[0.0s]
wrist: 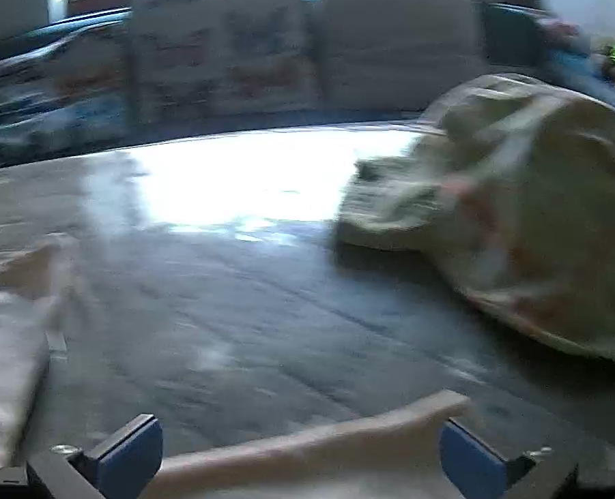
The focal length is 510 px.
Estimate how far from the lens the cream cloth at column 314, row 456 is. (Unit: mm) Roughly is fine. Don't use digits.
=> One hundred ninety-three millimetres
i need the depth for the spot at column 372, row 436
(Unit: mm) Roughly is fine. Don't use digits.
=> Two hundred millimetres
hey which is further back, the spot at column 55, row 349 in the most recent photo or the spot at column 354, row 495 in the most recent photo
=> The spot at column 55, row 349 in the most recent photo
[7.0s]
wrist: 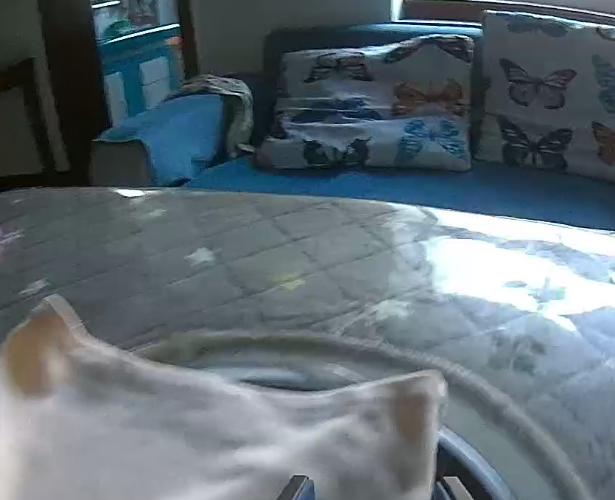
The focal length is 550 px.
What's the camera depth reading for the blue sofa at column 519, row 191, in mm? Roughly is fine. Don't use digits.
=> One thousand three hundred two millimetres
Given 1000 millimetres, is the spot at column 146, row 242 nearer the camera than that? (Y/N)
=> Y
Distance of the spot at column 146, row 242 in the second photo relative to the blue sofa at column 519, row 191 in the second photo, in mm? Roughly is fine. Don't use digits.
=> One thousand ninety-three millimetres
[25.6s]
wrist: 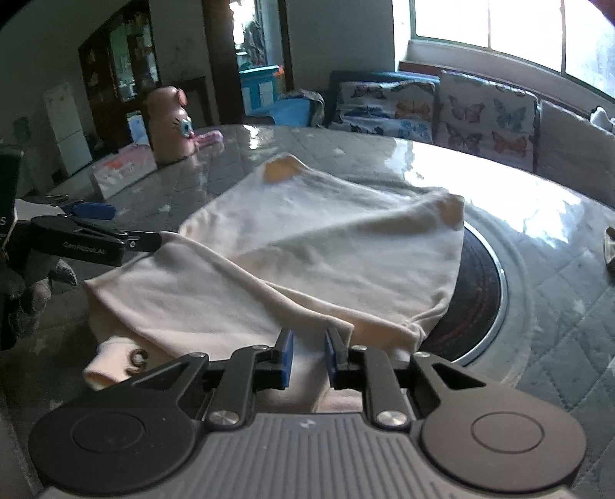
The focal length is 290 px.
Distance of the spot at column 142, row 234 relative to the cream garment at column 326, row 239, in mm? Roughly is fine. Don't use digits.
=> One hundred seventy-two millimetres
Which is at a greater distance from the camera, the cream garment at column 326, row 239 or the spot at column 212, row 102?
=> The spot at column 212, row 102
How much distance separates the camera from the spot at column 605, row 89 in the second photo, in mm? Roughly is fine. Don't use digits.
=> One thousand three hundred thirty-seven millimetres
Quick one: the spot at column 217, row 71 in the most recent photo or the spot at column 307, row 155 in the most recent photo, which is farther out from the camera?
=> The spot at column 217, row 71 in the most recent photo
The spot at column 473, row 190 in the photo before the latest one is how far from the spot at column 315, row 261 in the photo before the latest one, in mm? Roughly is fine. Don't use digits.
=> One thousand thirty-three millimetres
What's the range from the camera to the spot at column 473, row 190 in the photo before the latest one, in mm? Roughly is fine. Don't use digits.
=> One thousand three hundred eighteen millimetres
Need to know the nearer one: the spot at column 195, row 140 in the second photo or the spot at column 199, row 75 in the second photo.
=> The spot at column 195, row 140 in the second photo
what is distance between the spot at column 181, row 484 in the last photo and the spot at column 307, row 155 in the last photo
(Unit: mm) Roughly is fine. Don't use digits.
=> Four hundred fifty-seven millimetres
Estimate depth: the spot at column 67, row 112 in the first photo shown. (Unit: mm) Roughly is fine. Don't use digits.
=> One thousand four hundred fifty-nine millimetres
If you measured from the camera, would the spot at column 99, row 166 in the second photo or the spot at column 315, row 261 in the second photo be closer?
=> The spot at column 315, row 261 in the second photo
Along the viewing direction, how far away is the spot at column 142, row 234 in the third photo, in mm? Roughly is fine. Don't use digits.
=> Two hundred twenty-six millimetres
